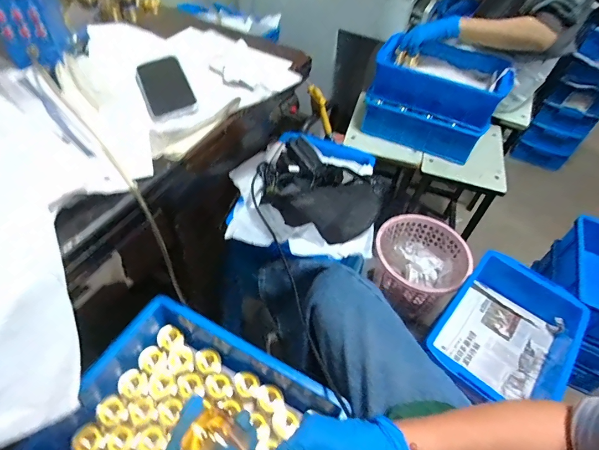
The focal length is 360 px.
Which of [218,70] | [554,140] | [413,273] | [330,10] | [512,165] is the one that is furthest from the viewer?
[512,165]

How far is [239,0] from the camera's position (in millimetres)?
1273

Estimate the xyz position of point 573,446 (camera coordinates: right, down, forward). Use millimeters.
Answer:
(241, 195, 318)

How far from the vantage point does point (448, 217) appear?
154.9cm

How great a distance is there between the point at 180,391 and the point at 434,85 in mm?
875

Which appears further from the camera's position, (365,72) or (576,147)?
(576,147)

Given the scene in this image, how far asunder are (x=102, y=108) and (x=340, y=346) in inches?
19.95

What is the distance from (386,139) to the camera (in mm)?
1117

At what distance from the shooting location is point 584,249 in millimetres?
1058

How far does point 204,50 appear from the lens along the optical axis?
689 millimetres

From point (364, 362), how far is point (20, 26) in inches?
25.93

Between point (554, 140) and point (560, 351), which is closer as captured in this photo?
point (560, 351)

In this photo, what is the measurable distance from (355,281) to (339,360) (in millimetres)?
114

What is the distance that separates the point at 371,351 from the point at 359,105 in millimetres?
790

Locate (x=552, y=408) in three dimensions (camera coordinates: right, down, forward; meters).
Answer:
(0.245, 0.178, 0.351)

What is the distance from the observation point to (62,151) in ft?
1.43

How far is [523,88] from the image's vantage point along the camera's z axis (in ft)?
3.69

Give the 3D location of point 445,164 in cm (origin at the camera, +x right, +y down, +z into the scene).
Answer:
(41.1, -16.9, 101.5)

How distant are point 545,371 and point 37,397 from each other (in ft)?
2.88

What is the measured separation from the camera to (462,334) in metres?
0.83

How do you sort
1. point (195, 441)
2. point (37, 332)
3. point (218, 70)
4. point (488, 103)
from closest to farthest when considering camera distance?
point (195, 441) → point (37, 332) → point (218, 70) → point (488, 103)

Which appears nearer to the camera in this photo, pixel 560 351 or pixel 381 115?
pixel 560 351

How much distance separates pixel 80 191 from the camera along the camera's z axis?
40.7 cm
